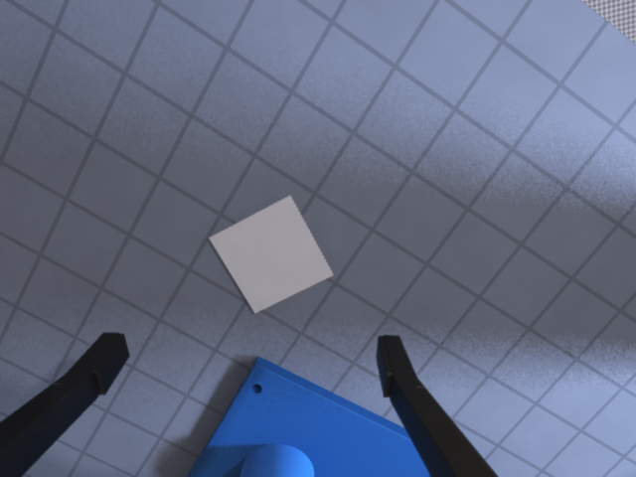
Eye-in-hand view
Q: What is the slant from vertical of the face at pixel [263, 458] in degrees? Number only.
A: 0
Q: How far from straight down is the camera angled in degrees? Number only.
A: 15
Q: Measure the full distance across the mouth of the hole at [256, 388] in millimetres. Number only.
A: 7
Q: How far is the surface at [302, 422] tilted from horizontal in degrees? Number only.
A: 0
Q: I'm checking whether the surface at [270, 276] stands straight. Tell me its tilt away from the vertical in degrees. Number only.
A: 90
